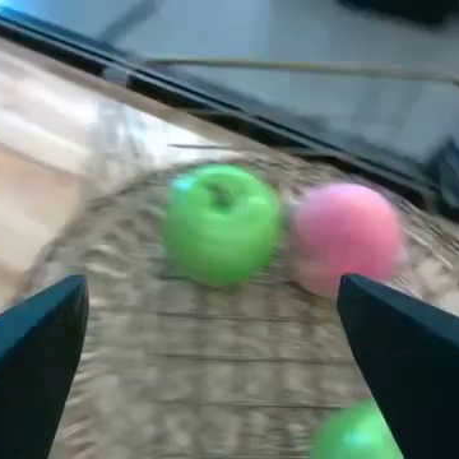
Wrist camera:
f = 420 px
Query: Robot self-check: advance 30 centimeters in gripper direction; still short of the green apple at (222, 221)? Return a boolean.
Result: false
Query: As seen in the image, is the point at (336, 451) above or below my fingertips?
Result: below
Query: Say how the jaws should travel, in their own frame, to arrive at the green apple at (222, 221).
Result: right: 1.0 centimeters, down: 2.8 centimeters, forward: 14.0 centimeters
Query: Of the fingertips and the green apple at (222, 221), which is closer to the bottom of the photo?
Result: the fingertips
